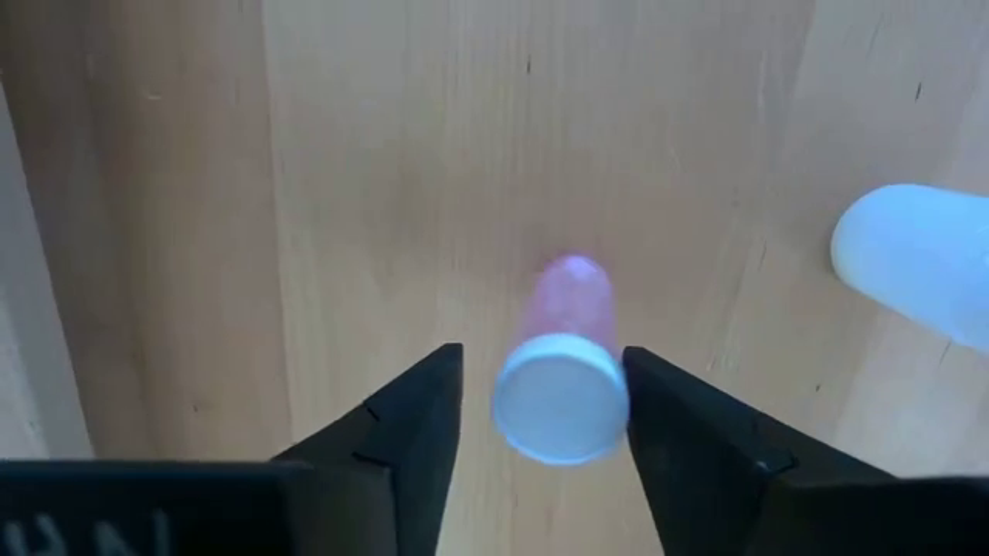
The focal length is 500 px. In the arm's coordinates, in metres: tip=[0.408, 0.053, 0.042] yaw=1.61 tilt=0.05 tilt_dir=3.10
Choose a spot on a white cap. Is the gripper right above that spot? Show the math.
White cap: at (561, 391)
Going straight down, the gripper lands at: (545, 369)
Offset right in the image ~ 0.001 m
Offset up in the image ~ 0.006 m (as if seen from straight overhead; perspective puts the point's pixel below the landing spot)
Image right, in the arm's axes = (cos(yaw), sin(yaw)) = (cos(1.61), sin(1.61)) = (-0.039, 0.999)
Image up, in the arm's axes = (-sin(yaw), cos(yaw)) = (-0.999, -0.039)
Move = offset right * image right + offset up * image up = 0.001 * (-0.039, 0.999) + 0.006 * (-0.999, -0.039) = (-0.006, 0.001) m
New position = tip + move = (0.408, 0.053) + (-0.006, 0.001) = (0.402, 0.054) m
Length of the move = sqrt((-0.006)**2 + 0.001**2) = 0.006 m
Lined up (within 0.02 m)? 0.006 < 0.02, so yes
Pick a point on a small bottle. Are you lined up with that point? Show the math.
Small bottle: at (912, 232)
Going straight down, the gripper lands at: (545, 369)
Offset right in the image ~ 0.090 m
Offset up in the image ~ 0.026 m
Image right, in the arm's axes = (cos(yaw), sin(yaw)) = (cos(1.61), sin(1.61)) = (-0.039, 0.999)
Image up, in the arm's axes = (-sin(yaw), cos(yaw)) = (-0.999, -0.039)
Move = offset right * image right + offset up * image up = 0.090 * (-0.039, 0.999) + 0.026 * (-0.999, -0.039) = (-0.029, 0.089) m
New position = tip + move = (0.408, 0.053) + (-0.029, 0.089) = (0.379, 0.142) m
Length of the move = sqrt((-0.029)**2 + 0.089**2) = 0.094 m
Lined up (within 0.02 m)? 0.094 >= 0.02, so no
